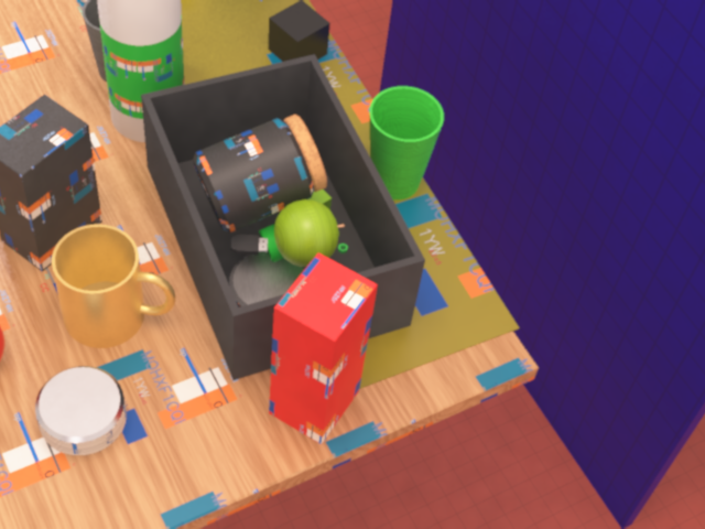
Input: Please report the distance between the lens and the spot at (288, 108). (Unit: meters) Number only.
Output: 1.38
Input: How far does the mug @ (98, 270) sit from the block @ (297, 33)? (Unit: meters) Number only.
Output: 0.40
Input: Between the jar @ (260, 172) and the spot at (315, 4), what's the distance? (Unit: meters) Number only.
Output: 1.57
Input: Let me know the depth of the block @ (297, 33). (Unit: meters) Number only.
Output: 1.45
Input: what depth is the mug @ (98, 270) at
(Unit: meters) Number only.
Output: 1.26
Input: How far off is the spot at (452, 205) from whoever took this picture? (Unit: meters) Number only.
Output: 2.15
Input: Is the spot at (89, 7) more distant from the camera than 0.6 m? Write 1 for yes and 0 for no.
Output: 1
